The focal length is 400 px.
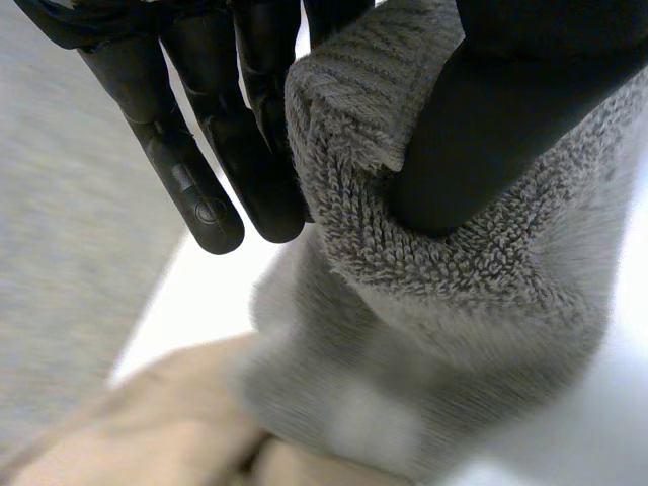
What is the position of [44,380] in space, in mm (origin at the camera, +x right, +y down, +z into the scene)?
(-374, 178, 525)

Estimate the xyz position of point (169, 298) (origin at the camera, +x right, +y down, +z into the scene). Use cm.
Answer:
(-21.4, 7.1, 54.6)

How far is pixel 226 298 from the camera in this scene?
0.41 m

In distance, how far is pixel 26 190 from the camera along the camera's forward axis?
1.645ft

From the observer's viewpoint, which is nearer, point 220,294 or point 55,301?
point 220,294

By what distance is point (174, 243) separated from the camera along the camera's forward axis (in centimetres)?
61.6

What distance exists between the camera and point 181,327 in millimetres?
463

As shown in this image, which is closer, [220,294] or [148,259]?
[220,294]

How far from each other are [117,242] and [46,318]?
133 mm

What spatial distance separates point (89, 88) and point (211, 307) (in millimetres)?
358

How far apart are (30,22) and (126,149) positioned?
0.586ft

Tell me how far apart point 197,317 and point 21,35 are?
416 mm

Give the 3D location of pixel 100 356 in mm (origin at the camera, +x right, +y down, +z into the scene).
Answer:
(-320, 158, 563)

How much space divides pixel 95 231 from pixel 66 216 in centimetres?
4.0

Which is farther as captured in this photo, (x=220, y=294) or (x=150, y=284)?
(x=150, y=284)

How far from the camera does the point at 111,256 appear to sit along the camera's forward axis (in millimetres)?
564

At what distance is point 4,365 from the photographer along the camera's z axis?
19.64 inches

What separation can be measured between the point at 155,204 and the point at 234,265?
0.775ft

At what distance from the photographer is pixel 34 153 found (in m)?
0.50

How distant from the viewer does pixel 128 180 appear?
571 millimetres

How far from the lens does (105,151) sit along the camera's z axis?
0.55m
